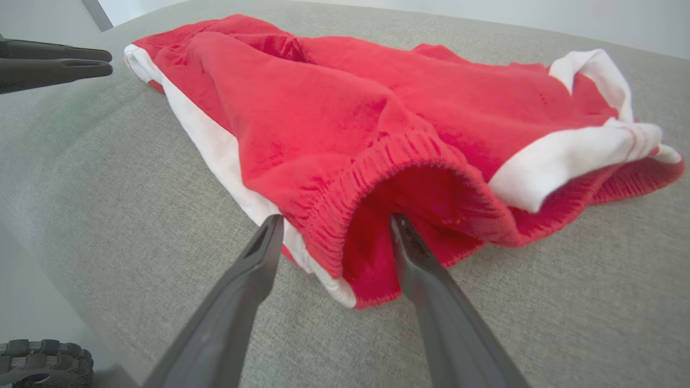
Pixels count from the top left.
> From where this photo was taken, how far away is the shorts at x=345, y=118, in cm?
Roughly 12.0 centimetres
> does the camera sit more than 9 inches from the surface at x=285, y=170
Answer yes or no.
No
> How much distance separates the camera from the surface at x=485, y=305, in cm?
Roughly 11.4 centimetres
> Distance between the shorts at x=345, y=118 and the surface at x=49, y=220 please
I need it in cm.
Roughly 22.0 centimetres
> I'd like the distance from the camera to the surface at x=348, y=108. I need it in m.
Roughly 0.120 metres
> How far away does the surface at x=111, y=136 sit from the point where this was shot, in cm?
Roughly 22.3 centimetres
